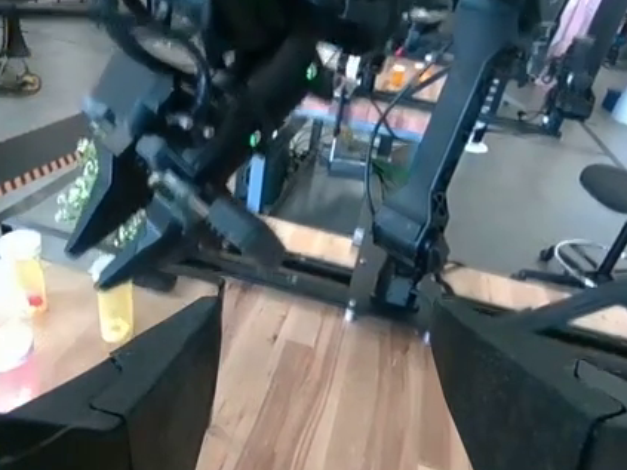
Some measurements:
What forward advance puts the fingertips level with the yellow bottle seen at (20,243)? -> 22.1 cm
Estimate the left/right move needed to align the gripper with the yellow bottle seen at (20,243). -> Left 20.5 cm
